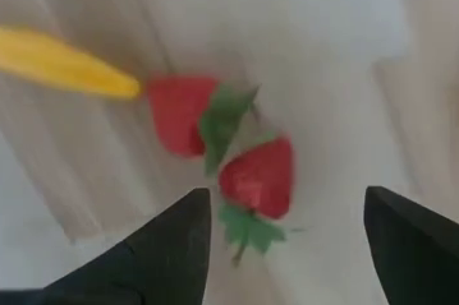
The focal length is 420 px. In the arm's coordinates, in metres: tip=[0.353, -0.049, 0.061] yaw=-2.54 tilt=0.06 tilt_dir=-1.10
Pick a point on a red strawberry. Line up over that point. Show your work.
Red strawberry: pixel (257, 174)
Going straight down, the gripper lands at: (271, 124)
Error right in the picture ≈ -0.007 m
Error up in the picture ≈ -0.011 m
Picture right, in the arm's axes = (cos(yaw), sin(yaw)) = (cos(-2.54), sin(-2.54)) = (-0.824, -0.566)
Picture up, in the arm's axes = (-sin(yaw), cos(yaw)) = (0.566, -0.824)
Move = error right × picture right + error up × picture up = -0.007 × (-0.824, -0.566) + (-0.011) × (0.566, -0.824) = (0.000, 0.013) m
Goal = tip + move = (0.353, -0.049) + (0.000, 0.013) = (0.353, -0.036) m
Distance to move = √(0.000² + 0.013²) = 0.013 m
Lined up before the move (within 0.02 m)? 0.013 < 0.02, so yes
